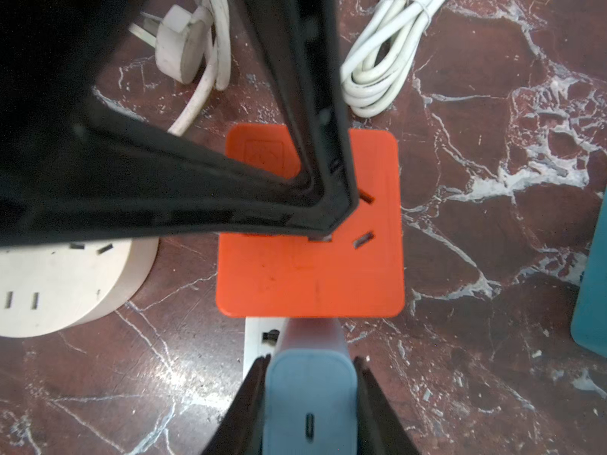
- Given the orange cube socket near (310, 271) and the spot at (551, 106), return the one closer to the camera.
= orange cube socket near (310, 271)
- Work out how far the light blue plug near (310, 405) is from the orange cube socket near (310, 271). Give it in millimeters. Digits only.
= 38
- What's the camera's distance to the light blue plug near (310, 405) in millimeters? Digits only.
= 78
